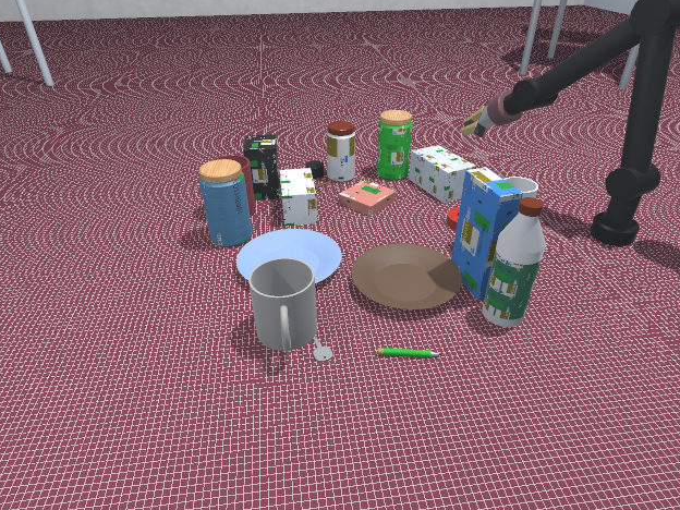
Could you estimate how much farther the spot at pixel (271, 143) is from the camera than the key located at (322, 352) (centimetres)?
34 cm

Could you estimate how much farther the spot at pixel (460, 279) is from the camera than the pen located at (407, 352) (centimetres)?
11 cm

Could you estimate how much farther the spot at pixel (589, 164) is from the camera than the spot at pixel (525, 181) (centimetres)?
28 cm

